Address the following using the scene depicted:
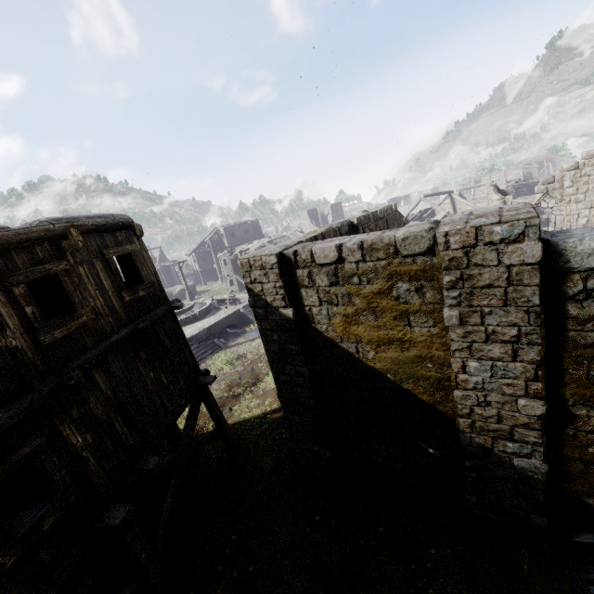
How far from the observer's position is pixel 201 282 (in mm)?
52969

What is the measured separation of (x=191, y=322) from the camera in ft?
86.2

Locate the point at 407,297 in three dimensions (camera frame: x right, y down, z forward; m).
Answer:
(2.16, 0.01, 5.79)

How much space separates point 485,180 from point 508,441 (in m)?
61.5

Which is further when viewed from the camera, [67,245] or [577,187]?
[577,187]

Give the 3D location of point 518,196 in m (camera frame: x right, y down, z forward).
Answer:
(33.33, -15.16, 44.72)

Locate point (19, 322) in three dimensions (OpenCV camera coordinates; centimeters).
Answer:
(-509, 47, 546)

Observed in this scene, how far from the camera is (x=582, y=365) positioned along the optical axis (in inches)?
184

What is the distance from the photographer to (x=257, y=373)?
1883 centimetres

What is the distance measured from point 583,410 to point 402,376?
2.90 metres

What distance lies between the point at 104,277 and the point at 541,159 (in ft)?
324

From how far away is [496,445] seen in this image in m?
5.59

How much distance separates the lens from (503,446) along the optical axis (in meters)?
5.53

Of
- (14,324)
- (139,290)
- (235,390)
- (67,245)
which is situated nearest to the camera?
(14,324)

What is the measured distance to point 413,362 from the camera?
20.3ft

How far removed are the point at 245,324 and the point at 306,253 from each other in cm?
2131

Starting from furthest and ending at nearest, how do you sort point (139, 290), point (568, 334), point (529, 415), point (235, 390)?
point (235, 390), point (139, 290), point (529, 415), point (568, 334)

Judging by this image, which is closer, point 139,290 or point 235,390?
point 139,290

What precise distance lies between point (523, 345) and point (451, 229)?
7.17 ft

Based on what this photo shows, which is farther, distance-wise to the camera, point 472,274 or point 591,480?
point 591,480

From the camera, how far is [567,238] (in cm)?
432

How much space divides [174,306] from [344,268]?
596 cm

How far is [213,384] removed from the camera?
17.9 meters
